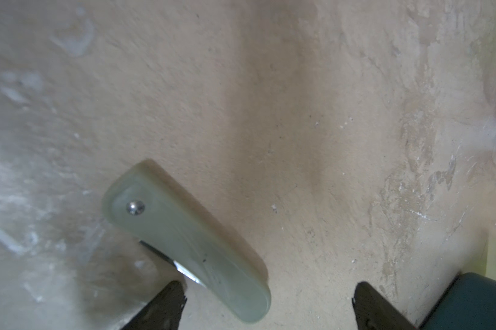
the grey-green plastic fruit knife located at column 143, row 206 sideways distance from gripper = 4.8cm to the left
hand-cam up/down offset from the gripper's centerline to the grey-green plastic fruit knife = 4.4cm up
